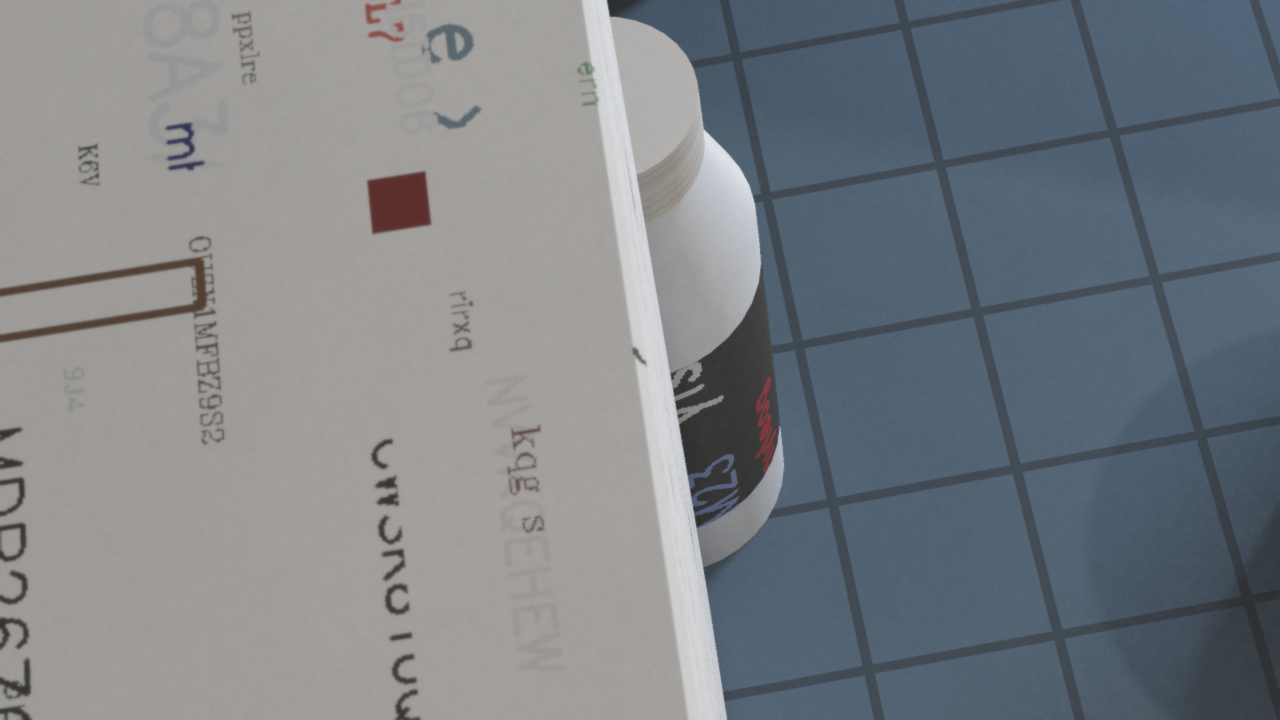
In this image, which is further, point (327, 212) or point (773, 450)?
point (773, 450)

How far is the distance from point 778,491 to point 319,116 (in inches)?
12.19

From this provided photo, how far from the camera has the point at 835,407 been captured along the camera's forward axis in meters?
0.565

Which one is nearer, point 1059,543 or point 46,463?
point 46,463

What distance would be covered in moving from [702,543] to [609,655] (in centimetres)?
31.7

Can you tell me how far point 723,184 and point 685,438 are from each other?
49mm

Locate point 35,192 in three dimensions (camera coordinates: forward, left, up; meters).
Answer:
(0.252, 0.048, 0.013)

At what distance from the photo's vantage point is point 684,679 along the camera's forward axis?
22.5 cm

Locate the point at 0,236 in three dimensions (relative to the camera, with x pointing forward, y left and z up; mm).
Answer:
(250, 51, 10)

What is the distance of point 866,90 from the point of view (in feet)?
1.964

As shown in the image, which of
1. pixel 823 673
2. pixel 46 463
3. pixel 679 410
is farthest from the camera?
pixel 823 673

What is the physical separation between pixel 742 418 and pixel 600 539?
28.7 cm

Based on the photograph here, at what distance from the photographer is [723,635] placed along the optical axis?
0.544m

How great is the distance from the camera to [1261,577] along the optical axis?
54.0 centimetres

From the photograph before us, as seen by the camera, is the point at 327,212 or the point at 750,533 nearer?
the point at 327,212

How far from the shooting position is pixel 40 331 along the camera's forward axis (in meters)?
0.245

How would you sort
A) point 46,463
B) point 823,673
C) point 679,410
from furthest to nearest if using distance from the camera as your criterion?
point 823,673
point 679,410
point 46,463

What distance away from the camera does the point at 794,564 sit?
54.9cm

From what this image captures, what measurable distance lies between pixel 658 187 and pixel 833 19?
0.155m

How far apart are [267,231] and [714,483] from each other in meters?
0.284

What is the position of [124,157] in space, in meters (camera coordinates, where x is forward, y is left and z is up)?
(0.253, 0.041, 0.016)

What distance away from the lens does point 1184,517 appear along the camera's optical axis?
21.54 inches

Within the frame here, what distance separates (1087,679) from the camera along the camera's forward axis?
533 mm
